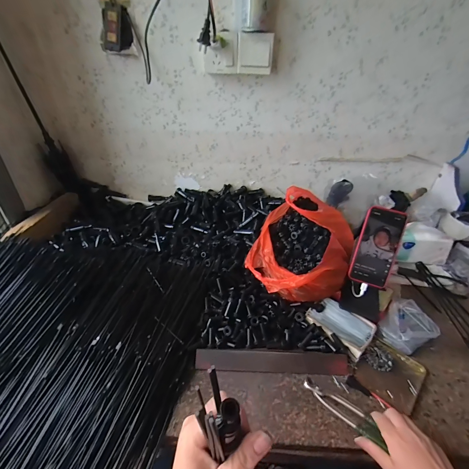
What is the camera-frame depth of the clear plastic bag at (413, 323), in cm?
55.1
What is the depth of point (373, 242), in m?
0.539
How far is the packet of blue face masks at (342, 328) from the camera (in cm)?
54.9
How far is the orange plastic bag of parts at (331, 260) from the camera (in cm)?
63.6
